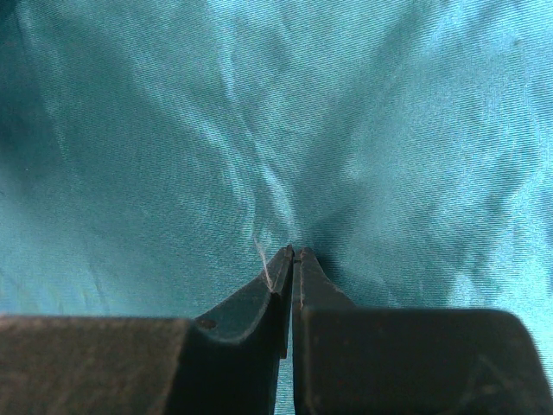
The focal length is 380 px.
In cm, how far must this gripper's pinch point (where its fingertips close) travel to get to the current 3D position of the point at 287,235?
0.9

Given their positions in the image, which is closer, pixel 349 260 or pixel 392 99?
pixel 392 99

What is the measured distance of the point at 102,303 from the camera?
0.661 feet

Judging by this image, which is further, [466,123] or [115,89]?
[115,89]

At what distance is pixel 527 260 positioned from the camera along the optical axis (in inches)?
4.77

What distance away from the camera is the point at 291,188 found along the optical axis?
14.7 cm

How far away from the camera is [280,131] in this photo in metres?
0.143

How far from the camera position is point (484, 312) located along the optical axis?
32 mm

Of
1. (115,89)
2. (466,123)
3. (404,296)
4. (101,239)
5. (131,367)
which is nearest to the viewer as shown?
(131,367)

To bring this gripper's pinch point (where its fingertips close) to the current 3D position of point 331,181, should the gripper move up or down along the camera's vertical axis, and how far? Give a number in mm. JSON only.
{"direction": "up", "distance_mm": 29}

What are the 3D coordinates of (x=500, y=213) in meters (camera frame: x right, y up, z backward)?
(0.077, -0.002, -0.121)

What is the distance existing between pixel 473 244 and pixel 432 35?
0.237 ft

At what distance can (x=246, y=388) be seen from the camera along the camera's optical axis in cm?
5.7

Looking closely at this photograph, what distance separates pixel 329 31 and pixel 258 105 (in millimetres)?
37

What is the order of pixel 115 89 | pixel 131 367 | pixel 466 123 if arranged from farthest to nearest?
pixel 115 89 → pixel 466 123 → pixel 131 367

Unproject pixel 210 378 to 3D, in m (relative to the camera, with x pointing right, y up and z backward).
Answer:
(-0.007, -0.018, -0.040)

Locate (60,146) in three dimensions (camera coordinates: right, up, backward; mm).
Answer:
(-101, 28, -184)

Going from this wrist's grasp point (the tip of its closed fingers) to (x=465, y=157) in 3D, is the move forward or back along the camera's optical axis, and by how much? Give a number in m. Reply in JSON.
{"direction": "back", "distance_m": 0.028}

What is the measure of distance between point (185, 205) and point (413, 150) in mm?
98

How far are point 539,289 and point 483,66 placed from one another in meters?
0.079

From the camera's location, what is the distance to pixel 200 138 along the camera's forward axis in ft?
0.513

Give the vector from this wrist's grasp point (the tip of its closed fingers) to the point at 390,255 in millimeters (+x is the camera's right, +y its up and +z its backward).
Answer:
(37, 1, 10)

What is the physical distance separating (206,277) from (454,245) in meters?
0.106

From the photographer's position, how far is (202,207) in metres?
0.164

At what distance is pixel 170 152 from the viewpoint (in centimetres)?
16.3

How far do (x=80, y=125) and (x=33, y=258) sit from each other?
0.085 m

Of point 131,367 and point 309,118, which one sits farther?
point 309,118
